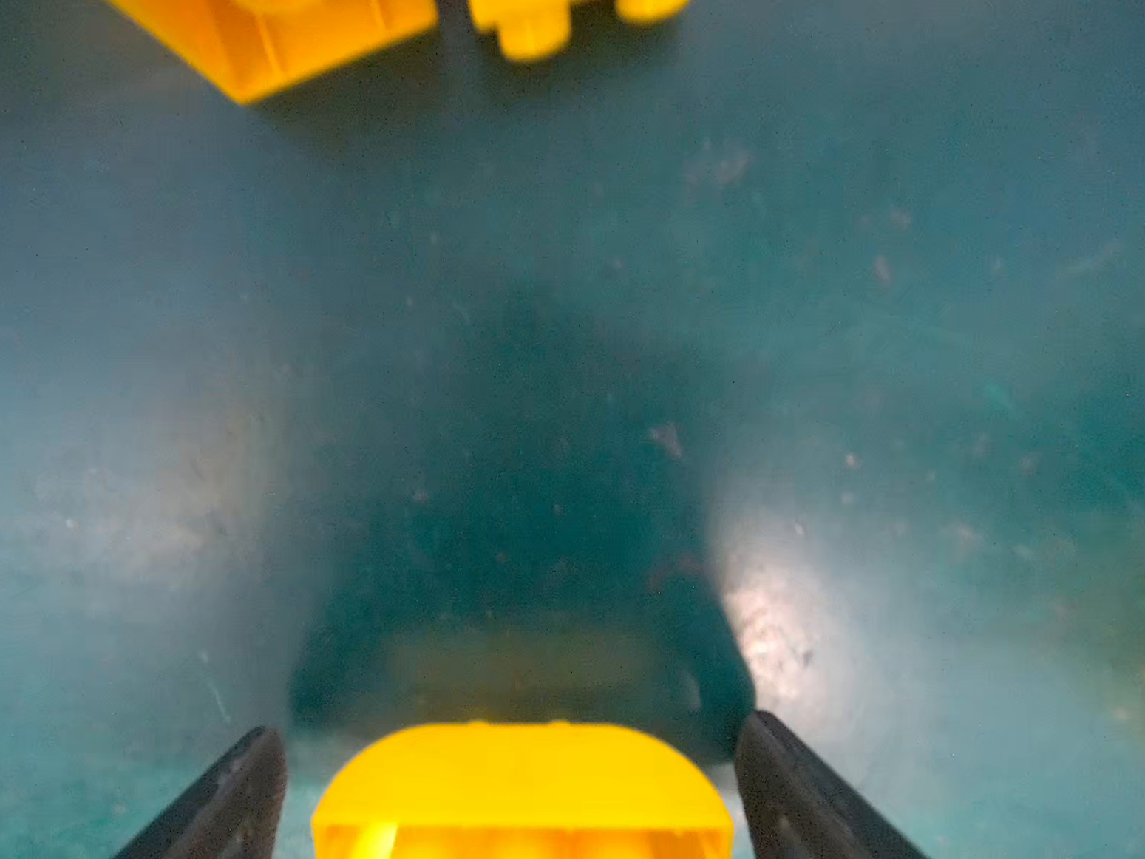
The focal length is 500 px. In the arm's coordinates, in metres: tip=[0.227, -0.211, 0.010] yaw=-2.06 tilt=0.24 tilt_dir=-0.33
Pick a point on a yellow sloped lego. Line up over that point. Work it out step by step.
Yellow sloped lego: pixel (262, 29)
Going straight down, the gripper lands at: (496, 745)
Error right in the picture ≈ -0.030 m
Error up in the picture ≈ 0.107 m
Picture right, in the arm's axes = (cos(yaw), sin(yaw)) = (cos(-2.06), sin(-2.06)) = (-0.470, -0.883)
Picture up, in the arm's axes = (-sin(yaw), cos(yaw)) = (0.883, -0.470)
Move = error right × picture right + error up × picture up = -0.030 × (-0.470, -0.883) + 0.107 × (0.883, -0.470) = (0.109, -0.024) m
Goal = tip + move = (0.227, -0.211) + (0.109, -0.024) = (0.336, -0.235) m
Distance to move = √(0.109² + (-0.024)²) = 0.112 m
Lined up before moving (within 0.02 m)? 0.112 ≥ 0.02, so no
